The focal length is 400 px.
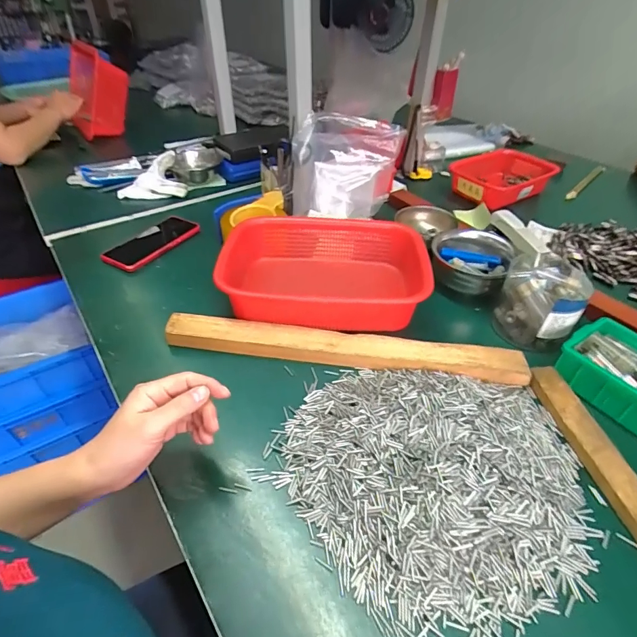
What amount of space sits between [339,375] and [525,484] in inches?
8.68

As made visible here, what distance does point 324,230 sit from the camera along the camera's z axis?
649 mm

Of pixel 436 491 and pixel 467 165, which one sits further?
pixel 467 165

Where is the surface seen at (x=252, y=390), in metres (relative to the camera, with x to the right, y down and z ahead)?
(-0.080, 0.087, 0.487)

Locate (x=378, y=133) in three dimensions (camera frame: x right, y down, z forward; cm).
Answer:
(10.0, -30.9, 67.1)

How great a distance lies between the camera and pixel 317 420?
43.7cm

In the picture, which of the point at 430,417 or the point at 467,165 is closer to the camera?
the point at 430,417

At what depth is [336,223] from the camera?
0.64 meters

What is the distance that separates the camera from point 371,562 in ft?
1.10

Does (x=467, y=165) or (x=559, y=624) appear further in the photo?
(x=467, y=165)

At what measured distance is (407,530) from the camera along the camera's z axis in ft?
1.11

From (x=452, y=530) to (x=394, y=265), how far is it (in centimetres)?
39.8

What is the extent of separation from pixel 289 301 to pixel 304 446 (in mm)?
177

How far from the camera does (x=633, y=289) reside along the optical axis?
2.045 ft

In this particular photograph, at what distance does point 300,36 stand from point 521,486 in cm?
77.6

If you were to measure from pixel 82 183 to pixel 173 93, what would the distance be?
0.71 meters

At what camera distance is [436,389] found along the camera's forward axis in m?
0.45

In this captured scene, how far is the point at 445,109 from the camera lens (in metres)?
0.87

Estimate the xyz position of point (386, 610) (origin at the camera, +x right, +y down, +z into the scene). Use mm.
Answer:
(53, 228, 315)

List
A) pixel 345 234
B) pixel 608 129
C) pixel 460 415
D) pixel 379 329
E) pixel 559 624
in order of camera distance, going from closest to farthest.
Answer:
pixel 559 624 < pixel 460 415 < pixel 379 329 < pixel 345 234 < pixel 608 129

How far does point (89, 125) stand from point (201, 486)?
47.73 inches

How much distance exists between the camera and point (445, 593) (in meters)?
0.32

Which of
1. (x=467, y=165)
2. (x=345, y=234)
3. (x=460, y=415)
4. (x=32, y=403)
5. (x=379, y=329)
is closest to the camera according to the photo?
(x=460, y=415)
